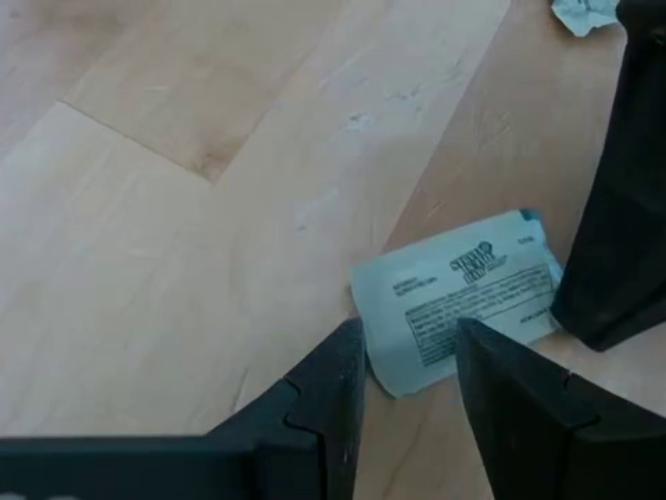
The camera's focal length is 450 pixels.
Looking through the camera, the spot at (x=282, y=325) is about 9.7cm away.
As the crow flies, the sachet at (x=464, y=295) to the spot at (x=282, y=325) is 4.3cm.
The range from the camera to the spot at (x=49, y=411) is 9.0cm.
The depth of the sachet at (x=464, y=295) is 10.6cm.
A string stretched from the spot at (x=49, y=411) to the spot at (x=418, y=290) would measure 7.9cm.
A straight line from the spot at (x=11, y=199) to the spot at (x=101, y=77) would be 3.4cm long.
